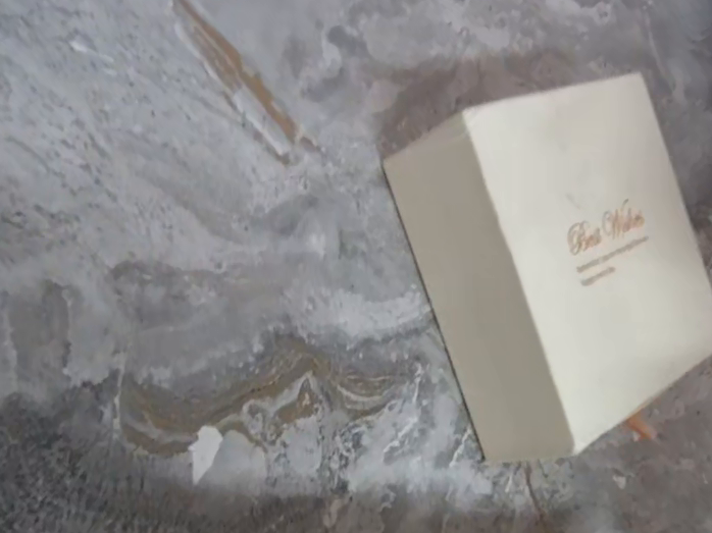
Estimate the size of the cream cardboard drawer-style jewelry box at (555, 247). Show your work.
Actual size ~ 8.9 cm
Edge pixels: (506, 100), (614, 425)
Apparent size = sqrt((614 - 506)**2 + (425 - 100)**2) = 342 px
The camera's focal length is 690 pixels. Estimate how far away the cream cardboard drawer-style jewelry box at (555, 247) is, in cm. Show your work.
Depth = focal length * actual size / apparent size = 690 * 8.9 / 342 = 18.0 cm
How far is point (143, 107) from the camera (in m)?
0.168
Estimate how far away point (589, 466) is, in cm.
23.8
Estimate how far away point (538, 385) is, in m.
0.186
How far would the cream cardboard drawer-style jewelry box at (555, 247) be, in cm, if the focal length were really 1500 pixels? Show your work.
Depth = focal length * actual size / apparent size = 1500 * 8.9 / 342 = 39.0 cm
